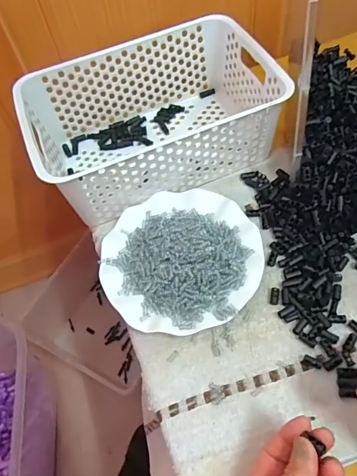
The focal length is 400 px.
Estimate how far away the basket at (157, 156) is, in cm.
53.2
